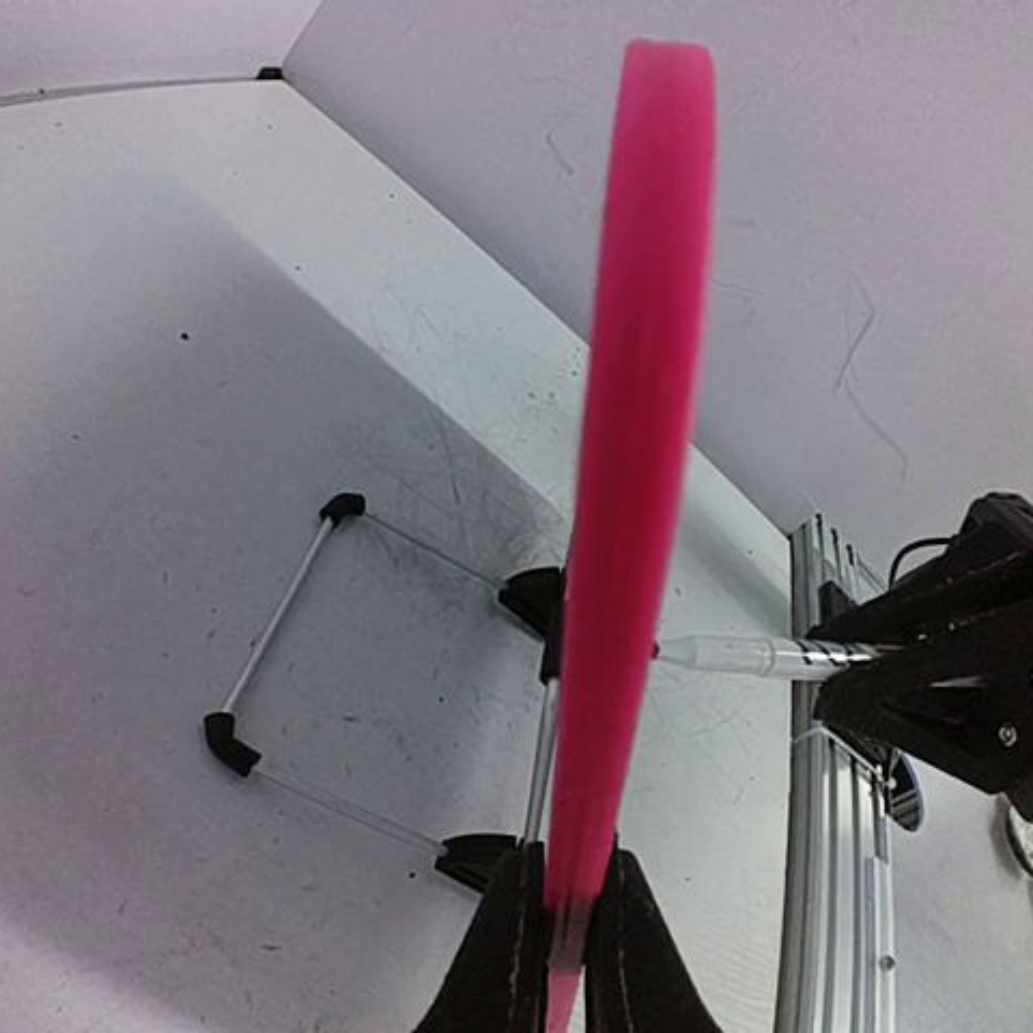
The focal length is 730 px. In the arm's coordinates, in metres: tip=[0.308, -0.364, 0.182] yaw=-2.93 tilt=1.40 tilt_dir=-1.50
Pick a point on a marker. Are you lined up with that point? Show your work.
Marker: pixel (760, 657)
Where the gripper would land, going straight down: (227, 1005)
Error right in the picture ~ 0.054 m
Error up in the picture ~ 0.067 m
Picture right, in the arm's axes = (cos(yaw), sin(yaw)) = (cos(-2.93), sin(-2.93)) = (-0.978, -0.210)
Picture up, in the arm's axes = (-sin(yaw), cos(yaw)) = (0.210, -0.978)
Move = error right * picture right + error up * picture up = 0.054 * (-0.978, -0.210) + 0.067 * (0.210, -0.978) = (-0.039, -0.077) m
Target = tip + move = (0.308, -0.364) + (-0.039, -0.077) = (0.269, -0.441) m
Length of the move = sqrt((-0.039)**2 + (-0.077)**2) = 0.086 m
Lined up (within 0.02 m)? 0.086 >= 0.02, so no
